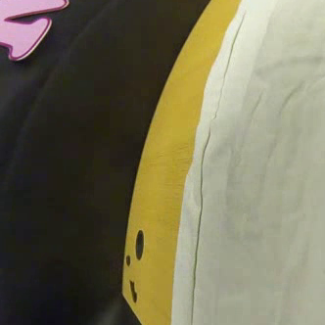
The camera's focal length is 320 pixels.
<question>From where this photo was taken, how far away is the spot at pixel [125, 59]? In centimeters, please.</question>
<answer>That's 74.4 cm.</answer>
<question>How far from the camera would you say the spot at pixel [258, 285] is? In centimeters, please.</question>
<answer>Maybe 20.1 cm.</answer>
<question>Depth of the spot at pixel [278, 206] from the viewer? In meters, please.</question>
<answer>Looks like 0.202 m.</answer>
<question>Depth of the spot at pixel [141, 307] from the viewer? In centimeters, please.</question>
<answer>The spot at pixel [141, 307] sits about 52.8 cm away.</answer>
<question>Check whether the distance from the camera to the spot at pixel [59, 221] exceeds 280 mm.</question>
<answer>Yes</answer>
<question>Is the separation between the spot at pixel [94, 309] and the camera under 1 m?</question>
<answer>Yes</answer>
